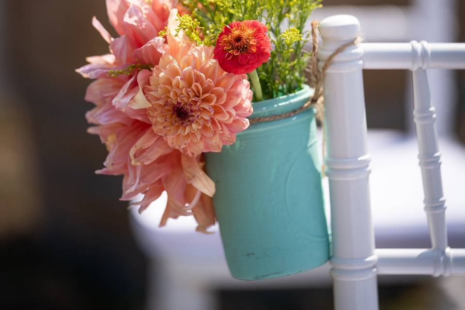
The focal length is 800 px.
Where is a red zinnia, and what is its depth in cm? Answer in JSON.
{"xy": [242, 47], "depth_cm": 52.0}
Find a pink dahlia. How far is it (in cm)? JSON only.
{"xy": [196, 100], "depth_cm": 52.3}
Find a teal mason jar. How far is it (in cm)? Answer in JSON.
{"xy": [272, 194], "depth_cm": 57.7}
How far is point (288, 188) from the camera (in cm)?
57.9
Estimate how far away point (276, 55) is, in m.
0.584
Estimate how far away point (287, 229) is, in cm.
58.2
